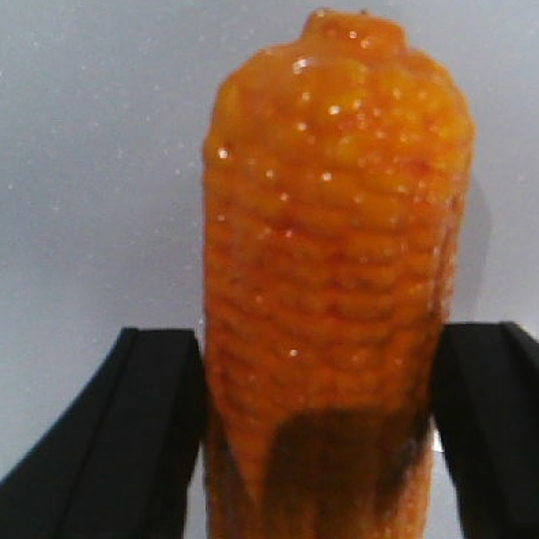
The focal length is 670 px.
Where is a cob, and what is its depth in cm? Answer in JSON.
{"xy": [338, 144], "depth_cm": 9.1}
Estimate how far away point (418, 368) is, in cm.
10.4
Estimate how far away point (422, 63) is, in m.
0.099
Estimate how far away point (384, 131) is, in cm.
9.2
